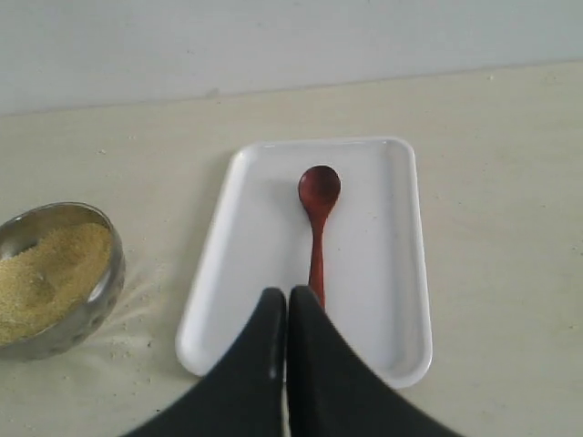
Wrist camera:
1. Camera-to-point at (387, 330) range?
Along the camera's viewing axis, the point at (387, 330) is 350 mm out.
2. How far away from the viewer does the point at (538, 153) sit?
In this image, the depth of the point at (538, 153) is roughly 449 mm.
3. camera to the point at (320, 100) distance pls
Along the camera's viewing axis, the point at (320, 100) is 573 mm out.
